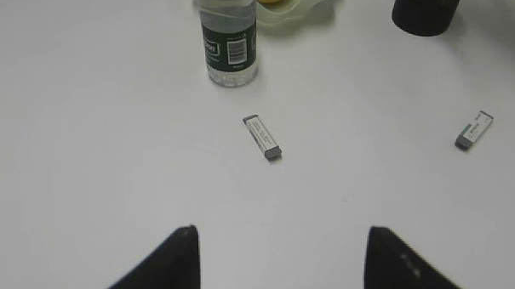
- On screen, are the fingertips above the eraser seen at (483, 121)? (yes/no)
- No.
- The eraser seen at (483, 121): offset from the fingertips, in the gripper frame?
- Right by 8.6 inches, down by 2.5 inches and forward by 12.9 inches.
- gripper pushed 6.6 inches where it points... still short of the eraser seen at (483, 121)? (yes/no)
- Yes.
